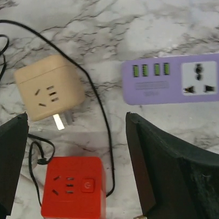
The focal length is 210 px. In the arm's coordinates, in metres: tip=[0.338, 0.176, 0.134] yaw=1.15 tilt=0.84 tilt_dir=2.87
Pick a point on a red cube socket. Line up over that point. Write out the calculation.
Red cube socket: at (73, 187)
Going straight down, the gripper lands at: (97, 103)
Gap right in the picture ≈ -0.017 m
Gap up in the picture ≈ -0.079 m
Picture right, in the arm's axes = (cos(yaw), sin(yaw)) = (cos(1.15), sin(1.15)) = (0.408, 0.913)
Picture up, in the arm's axes = (-sin(yaw), cos(yaw)) = (-0.913, 0.408)
Move = gap right × picture right + gap up × picture up = -0.017 × (0.408, 0.913) + (-0.079) × (-0.913, 0.408) = (0.065, -0.048) m
Target = tip + move = (0.338, 0.176) + (0.065, -0.048) = (0.403, 0.128) m
Length of the move = √(0.065² + (-0.048)²) = 0.081 m
Lined up before the move (within 0.02 m)? 0.081 ≥ 0.02, so no
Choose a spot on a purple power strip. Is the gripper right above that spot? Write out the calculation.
Purple power strip: at (191, 76)
Going straight down, the gripper lands at: (97, 103)
Gap right in the picture ≈ 0.102 m
Gap up in the picture ≈ 0.030 m
Picture right, in the arm's axes = (cos(yaw), sin(yaw)) = (cos(1.15), sin(1.15)) = (0.408, 0.913)
Picture up, in the arm's axes = (-sin(yaw), cos(yaw)) = (-0.913, 0.408)
Move = gap right × picture right + gap up × picture up = 0.102 × (0.408, 0.913) + 0.030 × (-0.913, 0.408) = (0.014, 0.105) m
Target = tip + move = (0.338, 0.176) + (0.014, 0.105) = (0.352, 0.281) m
Length of the move = √(0.014² + 0.105²) = 0.106 m
Lined up (within 0.02 m)? 0.106 ≥ 0.02, so no
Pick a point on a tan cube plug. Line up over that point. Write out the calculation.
Tan cube plug: at (49, 88)
Going straight down, the gripper lands at: (97, 103)
Gap right in the picture ≈ -0.041 m
Gap up in the picture ≈ 0.020 m
Picture right, in the arm's axes = (cos(yaw), sin(yaw)) = (cos(1.15), sin(1.15)) = (0.408, 0.913)
Picture up, in the arm's axes = (-sin(yaw), cos(yaw)) = (-0.913, 0.408)
Move = gap right × picture right + gap up × picture up = -0.041 × (0.408, 0.913) + 0.020 × (-0.913, 0.408) = (-0.035, -0.029) m
Target = tip + move = (0.338, 0.176) + (-0.035, -0.029) = (0.303, 0.147) m
Length of the move = √((-0.035)² + (-0.029)²) = 0.045 m
Lined up before the move (within 0.02 m)? 0.045 ≥ 0.02, so no
